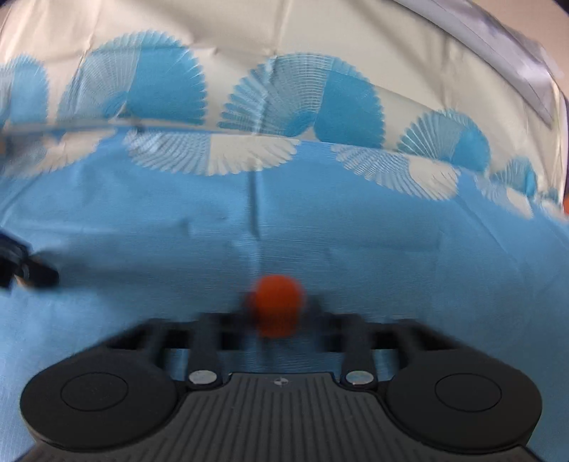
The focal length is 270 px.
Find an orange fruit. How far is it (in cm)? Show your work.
Location: (276, 306)
Opposite edges: (263, 337), (284, 275)
Span in pixels = sqrt((284 - 263)^2 + (337 - 275)^2) = 65 px
Physical span: about 3.3 cm
Distance = focal length * physical span / span in pixels = 270 * 3.3 / 65 = 13.7 cm
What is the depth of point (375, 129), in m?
0.411
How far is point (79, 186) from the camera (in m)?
0.239
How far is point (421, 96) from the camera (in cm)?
38.6
